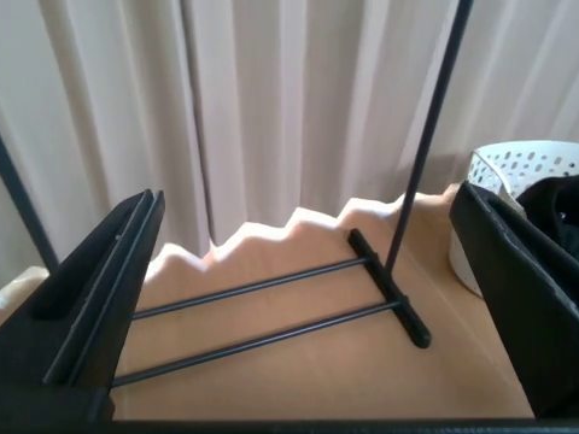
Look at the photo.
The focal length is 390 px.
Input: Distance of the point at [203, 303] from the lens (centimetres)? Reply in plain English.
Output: In camera coordinates, the point at [203, 303] has a depth of 104.0 centimeters.
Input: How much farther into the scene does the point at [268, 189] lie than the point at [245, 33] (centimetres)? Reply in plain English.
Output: With the point at [245, 33] set to zero depth, the point at [268, 189] sits at 28.3 centimeters.
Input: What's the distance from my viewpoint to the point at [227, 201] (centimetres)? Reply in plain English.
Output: From the lens, the point at [227, 201] is about 107.9 centimeters away.
